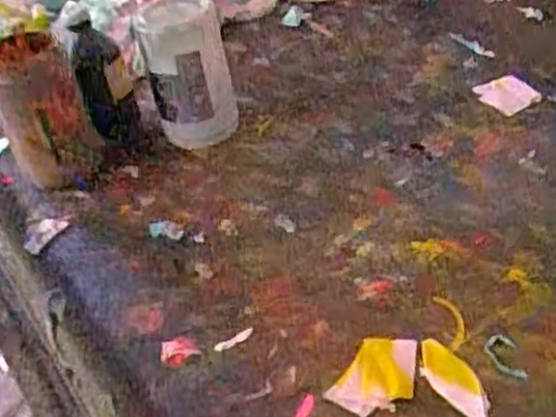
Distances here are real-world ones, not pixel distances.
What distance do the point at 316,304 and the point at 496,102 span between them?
0.391 m

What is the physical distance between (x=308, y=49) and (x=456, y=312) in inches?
20.49

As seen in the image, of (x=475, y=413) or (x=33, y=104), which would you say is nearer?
(x=475, y=413)

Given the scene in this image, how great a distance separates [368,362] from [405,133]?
417 millimetres

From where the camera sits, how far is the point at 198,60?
908 millimetres

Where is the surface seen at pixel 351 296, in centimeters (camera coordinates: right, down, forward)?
(7.1, 8.4, 75.4)

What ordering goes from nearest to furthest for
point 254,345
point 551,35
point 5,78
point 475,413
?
point 475,413 → point 254,345 → point 5,78 → point 551,35

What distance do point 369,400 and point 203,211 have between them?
344 mm

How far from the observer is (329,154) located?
38.02 inches

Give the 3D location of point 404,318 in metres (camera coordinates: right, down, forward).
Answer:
(0.116, 0.102, 0.716)

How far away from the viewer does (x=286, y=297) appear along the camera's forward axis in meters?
0.775

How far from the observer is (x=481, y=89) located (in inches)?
38.43

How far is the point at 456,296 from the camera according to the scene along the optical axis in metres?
0.732

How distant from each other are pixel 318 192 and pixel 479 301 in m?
0.277

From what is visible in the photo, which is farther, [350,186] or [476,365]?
[350,186]

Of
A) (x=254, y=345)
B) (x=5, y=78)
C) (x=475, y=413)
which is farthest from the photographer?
(x=5, y=78)

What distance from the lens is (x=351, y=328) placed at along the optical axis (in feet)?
2.354

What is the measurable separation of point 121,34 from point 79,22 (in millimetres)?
261

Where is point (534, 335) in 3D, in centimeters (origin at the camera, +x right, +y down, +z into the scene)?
(22.9, 11.4, 67.8)

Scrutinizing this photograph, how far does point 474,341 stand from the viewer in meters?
0.674

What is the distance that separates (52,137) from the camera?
0.915 meters

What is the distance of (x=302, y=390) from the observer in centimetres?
67.2
